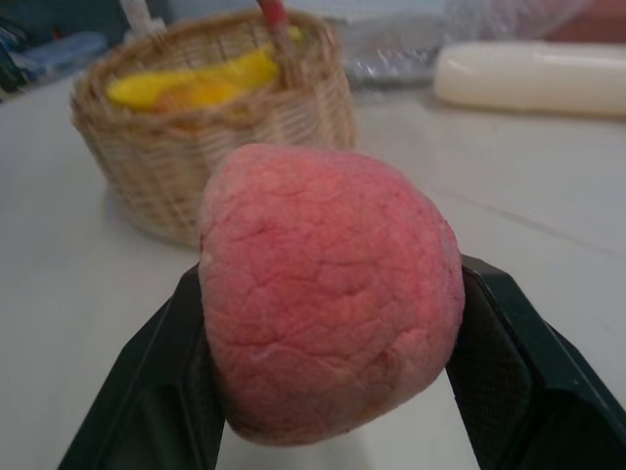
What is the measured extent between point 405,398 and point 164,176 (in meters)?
0.218

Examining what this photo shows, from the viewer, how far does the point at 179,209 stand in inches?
10.23

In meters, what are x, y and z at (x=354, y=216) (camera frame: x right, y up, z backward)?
(0.008, 0.003, -0.063)

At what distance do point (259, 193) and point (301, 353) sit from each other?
2.7 cm

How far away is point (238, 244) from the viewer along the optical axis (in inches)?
2.44

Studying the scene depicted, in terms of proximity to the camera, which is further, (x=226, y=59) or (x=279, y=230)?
(x=226, y=59)

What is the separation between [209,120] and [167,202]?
0.226 feet

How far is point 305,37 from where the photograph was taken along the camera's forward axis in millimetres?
311

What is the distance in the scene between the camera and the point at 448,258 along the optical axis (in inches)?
2.77

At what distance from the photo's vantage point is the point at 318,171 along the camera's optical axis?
0.222 feet

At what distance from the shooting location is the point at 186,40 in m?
0.355

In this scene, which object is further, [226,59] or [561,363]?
[226,59]

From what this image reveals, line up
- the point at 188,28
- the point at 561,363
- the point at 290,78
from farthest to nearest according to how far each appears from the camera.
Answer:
the point at 188,28 > the point at 290,78 > the point at 561,363

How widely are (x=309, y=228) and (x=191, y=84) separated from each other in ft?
0.931

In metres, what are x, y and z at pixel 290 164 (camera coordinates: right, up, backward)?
(-0.003, 0.012, -0.069)

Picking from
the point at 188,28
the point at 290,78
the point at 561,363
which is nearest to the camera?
the point at 561,363

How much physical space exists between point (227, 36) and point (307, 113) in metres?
0.167

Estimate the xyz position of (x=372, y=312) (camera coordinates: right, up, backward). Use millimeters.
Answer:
(10, -12, -59)

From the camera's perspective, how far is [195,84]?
0.996 ft

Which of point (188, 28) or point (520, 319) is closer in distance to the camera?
point (520, 319)

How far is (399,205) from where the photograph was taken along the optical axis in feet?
0.220

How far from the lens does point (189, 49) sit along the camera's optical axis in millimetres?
360

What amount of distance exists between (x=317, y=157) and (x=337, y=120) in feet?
0.715
